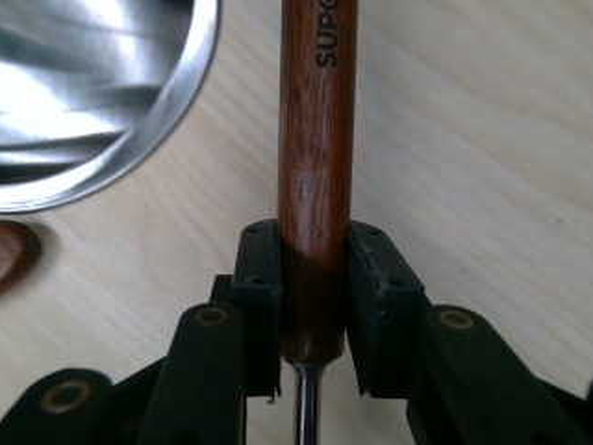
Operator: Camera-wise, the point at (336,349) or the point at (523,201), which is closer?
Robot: the point at (336,349)
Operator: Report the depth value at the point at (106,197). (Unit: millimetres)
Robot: 134 mm
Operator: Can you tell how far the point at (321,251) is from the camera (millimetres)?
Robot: 86 mm
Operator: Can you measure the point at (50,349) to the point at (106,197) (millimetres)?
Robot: 55 mm
